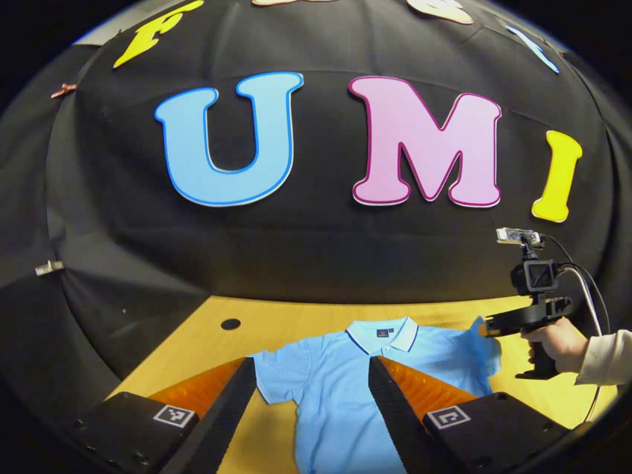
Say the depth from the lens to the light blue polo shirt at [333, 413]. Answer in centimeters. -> 27 centimeters
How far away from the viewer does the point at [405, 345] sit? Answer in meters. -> 0.43 meters
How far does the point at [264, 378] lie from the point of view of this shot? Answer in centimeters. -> 36 centimeters
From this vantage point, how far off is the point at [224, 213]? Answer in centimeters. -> 49 centimeters
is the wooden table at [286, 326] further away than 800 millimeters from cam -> Nope
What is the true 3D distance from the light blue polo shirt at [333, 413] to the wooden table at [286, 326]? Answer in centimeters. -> 29 centimeters
